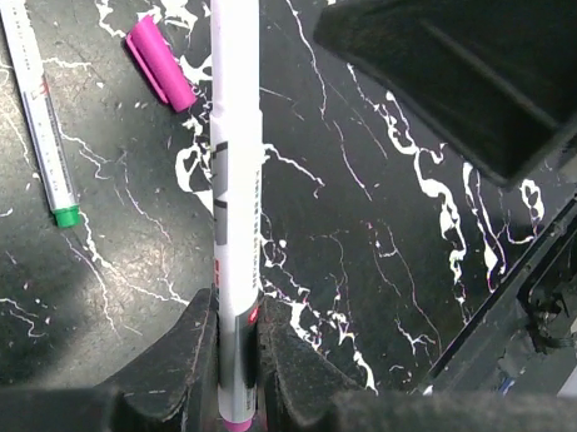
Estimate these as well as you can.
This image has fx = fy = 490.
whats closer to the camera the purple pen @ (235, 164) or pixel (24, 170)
the purple pen @ (235, 164)
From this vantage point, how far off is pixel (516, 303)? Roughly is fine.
about 409 mm
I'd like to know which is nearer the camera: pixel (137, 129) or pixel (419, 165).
pixel (137, 129)
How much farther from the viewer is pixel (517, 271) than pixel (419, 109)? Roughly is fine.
about 250 mm
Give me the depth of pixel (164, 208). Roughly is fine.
about 223 mm
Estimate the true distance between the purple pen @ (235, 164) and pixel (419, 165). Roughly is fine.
about 258 mm
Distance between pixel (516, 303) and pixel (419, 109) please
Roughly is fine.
about 307 mm
